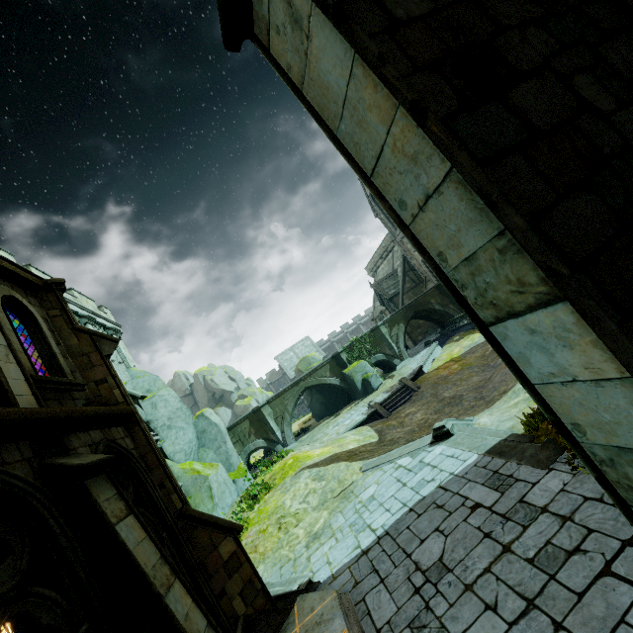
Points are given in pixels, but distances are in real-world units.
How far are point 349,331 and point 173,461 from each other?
186 feet

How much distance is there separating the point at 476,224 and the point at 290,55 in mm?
2433

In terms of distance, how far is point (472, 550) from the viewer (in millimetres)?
5645

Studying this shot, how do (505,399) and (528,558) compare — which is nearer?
(528,558)

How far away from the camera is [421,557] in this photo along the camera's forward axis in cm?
627

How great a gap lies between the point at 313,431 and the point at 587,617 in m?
27.8

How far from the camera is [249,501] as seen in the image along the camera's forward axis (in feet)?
48.5

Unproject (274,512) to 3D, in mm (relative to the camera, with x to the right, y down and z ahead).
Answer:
(-1741, 8132, 13109)

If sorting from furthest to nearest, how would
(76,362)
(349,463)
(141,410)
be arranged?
(141,410)
(349,463)
(76,362)

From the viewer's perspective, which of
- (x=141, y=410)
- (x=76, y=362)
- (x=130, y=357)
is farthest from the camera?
(x=130, y=357)

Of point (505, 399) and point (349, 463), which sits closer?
point (505, 399)

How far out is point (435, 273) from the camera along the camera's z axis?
2898 mm

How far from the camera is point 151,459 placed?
21.9ft

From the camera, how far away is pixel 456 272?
8.90 feet

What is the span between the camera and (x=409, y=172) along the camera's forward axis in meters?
2.55

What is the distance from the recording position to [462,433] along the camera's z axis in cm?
1002

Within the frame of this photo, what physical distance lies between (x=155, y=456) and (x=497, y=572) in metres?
6.60

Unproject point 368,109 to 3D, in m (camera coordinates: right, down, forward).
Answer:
(0.42, -1.68, 2.56)

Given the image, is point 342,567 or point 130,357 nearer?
point 342,567

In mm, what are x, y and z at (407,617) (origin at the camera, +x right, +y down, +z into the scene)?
(1511, 4973, 5227)

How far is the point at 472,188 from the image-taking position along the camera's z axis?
2.12m

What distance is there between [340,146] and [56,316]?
24.1ft

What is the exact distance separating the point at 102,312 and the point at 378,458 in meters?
21.1
